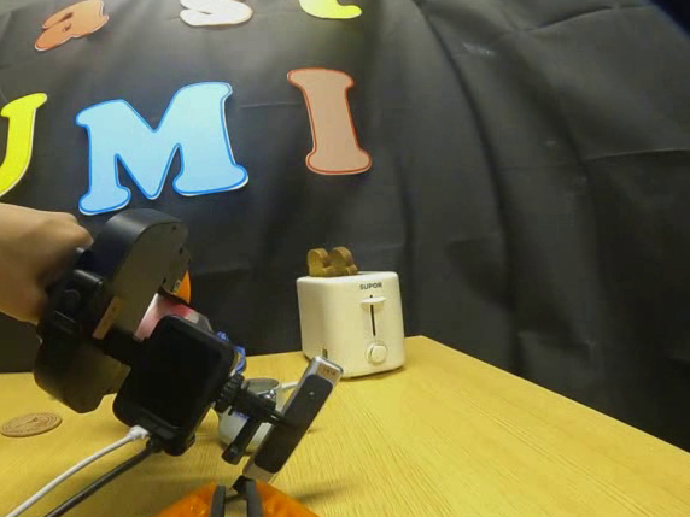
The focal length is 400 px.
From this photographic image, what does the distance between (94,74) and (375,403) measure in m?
0.960

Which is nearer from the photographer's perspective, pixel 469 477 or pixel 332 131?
pixel 469 477

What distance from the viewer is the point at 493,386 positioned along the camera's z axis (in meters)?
0.457

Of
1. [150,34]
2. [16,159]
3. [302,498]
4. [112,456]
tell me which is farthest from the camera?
[150,34]

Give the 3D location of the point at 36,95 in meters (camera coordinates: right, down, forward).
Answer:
(-0.662, -0.493, 0.620)

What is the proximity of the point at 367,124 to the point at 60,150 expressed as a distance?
2.218 ft

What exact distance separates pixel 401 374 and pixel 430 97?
0.727 meters

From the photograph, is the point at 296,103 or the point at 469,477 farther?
the point at 296,103

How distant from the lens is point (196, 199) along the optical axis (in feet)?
2.322

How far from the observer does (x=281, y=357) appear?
2.309ft

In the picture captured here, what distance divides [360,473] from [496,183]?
0.723 metres

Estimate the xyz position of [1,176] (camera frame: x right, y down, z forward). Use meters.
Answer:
(-0.706, -0.251, 0.573)

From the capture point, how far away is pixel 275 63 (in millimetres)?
802

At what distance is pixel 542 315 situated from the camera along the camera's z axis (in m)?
0.678

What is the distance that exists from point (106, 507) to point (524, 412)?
16.34 inches

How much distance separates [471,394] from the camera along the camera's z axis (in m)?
0.436

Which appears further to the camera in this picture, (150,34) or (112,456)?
(150,34)

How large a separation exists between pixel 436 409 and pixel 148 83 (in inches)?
34.95

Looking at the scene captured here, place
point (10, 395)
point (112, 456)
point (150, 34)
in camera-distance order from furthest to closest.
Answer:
point (150, 34), point (10, 395), point (112, 456)

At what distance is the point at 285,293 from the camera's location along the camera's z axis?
2.455 feet

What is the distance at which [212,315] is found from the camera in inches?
27.67

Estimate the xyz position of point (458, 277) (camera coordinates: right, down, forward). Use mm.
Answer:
(249, 38, 812)

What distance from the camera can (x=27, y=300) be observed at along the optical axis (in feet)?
0.493
